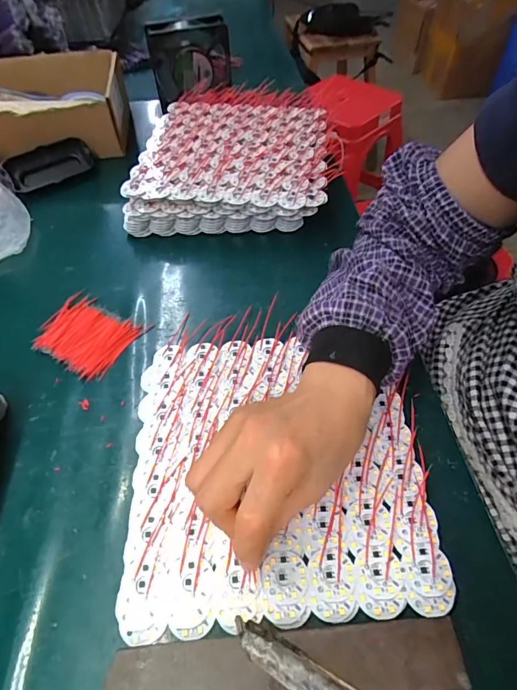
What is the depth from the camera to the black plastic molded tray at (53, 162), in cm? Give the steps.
Edges: (1, 180), (91, 152)
Actual size across the line of sight ≈ 13.3 cm
Apparent size = sqrt((91 - 1)^2 + (180 - 152)^2) = 94 px
Focal length ≈ 410 px
Depth = focal length * actual size / apparent size = 410 * 13.3 / 94 = 58.0 cm
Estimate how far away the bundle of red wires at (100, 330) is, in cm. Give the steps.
Edges: (32, 347), (152, 327)
Actual size across the line of sight ≈ 12.3 cm
Apparent size = sqrt((152 - 32)^2 + (347 - 327)^2) = 122 px
Depth = focal length * actual size / apparent size = 410 * 12.3 / 122 = 41.3 cm
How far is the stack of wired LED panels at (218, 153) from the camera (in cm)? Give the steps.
Edges: (129, 173), (340, 167)
Actual size across the line of sight ≈ 28.4 cm
Apparent size = sqrt((340 - 129)^2 + (173 - 167)^2) = 211 px
Depth = focal length * actual size / apparent size = 410 * 28.4 / 211 = 55.2 cm
